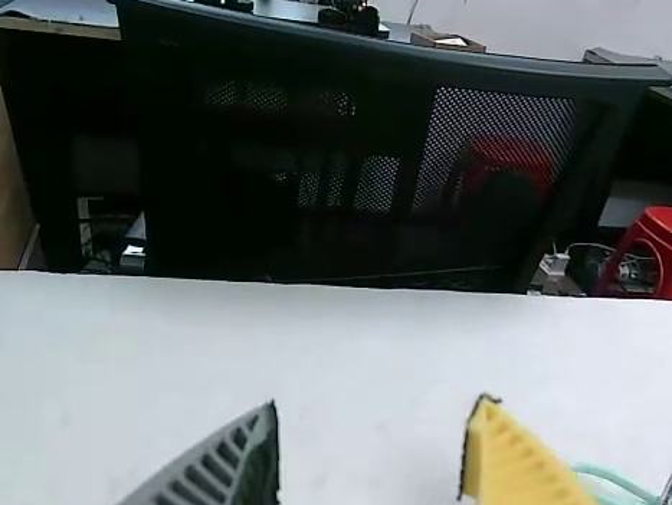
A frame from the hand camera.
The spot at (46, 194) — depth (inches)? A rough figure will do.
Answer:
The depth is 68 inches.
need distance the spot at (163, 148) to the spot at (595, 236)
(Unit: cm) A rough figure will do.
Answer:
Somewhere around 205 centimetres.
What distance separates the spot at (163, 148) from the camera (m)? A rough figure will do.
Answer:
Estimated at 0.66 metres.
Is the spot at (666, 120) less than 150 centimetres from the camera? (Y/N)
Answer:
N.
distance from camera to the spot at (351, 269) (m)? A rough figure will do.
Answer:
The camera is 0.74 metres from the spot at (351, 269).
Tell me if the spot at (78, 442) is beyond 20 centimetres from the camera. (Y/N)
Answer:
Y.
